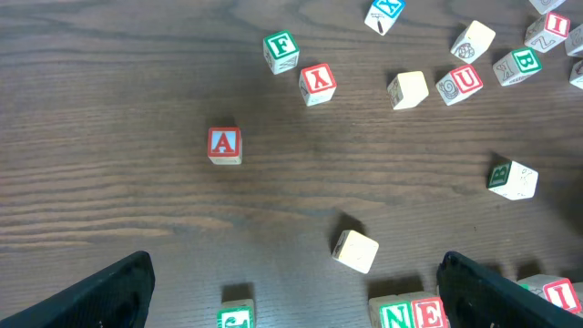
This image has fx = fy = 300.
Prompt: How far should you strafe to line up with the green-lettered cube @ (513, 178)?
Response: right 22.8 centimetres

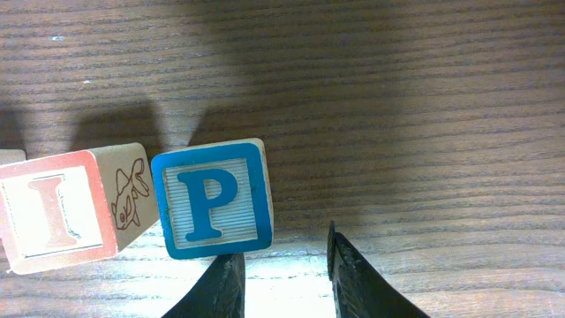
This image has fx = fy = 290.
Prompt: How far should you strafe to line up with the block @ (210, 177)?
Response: left 1.8 centimetres

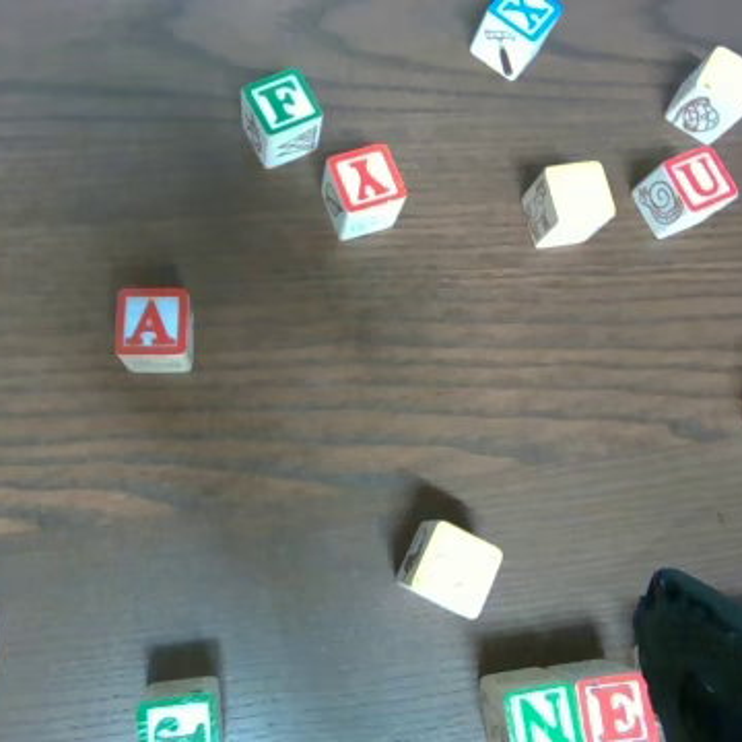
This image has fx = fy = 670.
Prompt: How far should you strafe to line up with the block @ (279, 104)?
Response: left 1.4 centimetres

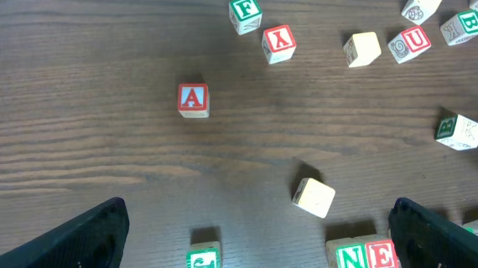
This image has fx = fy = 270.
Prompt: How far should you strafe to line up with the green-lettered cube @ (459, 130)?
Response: right 22.8 centimetres

